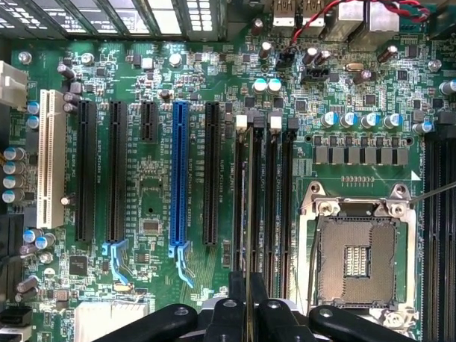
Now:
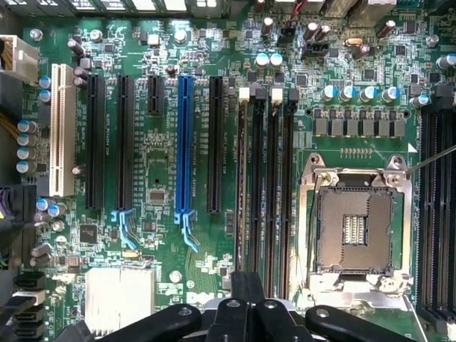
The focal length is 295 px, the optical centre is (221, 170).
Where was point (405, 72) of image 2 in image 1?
[407, 98]
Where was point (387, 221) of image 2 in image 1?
[391, 252]
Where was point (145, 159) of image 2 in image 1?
[138, 187]
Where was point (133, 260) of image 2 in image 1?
[125, 293]
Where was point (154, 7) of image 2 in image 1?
[147, 30]
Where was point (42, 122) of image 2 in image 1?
[31, 149]
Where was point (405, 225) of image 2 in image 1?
[409, 257]
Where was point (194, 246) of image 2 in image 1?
[189, 281]
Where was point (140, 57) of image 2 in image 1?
[133, 81]
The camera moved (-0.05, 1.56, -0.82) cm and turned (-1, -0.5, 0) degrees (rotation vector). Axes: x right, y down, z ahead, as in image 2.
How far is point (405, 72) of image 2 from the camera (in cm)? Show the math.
Match in image 1: (407, 98)
Lens distortion: small
Without the rotation = (407, 98) rotated by (1, 0.5, 0) degrees = (411, 92)
Shift in y = 92 - 72 = 20 px
Pixels from centre = 92 - 170 = -78 px
Depth = (focal length * move down - pixels from centre * move ahead) / shift = (295 * 1.56 - (-78) * (-0.82)) / 20 = (460.2 - 63.96) / 20 = 396.24 / 20 = 19.8 cm
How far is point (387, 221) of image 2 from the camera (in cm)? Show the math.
Match in image 1: (391, 252)
Lens distortion: small
Without the rotation = (391, 252) rotated by (1, 0.5, 0) degrees = (394, 247)
Shift in y = 247 - 221 = 26 px
Pixels from centre = 247 - 170 = 77 px
Depth = (focal length * move down - pixels from centre * move ahead) / shift = (295 * 1.56 - 77 * (-0.82)) / 26 = (460.2 - (-63.14)) / 26 = 523.34 / 26 = 20.1 cm
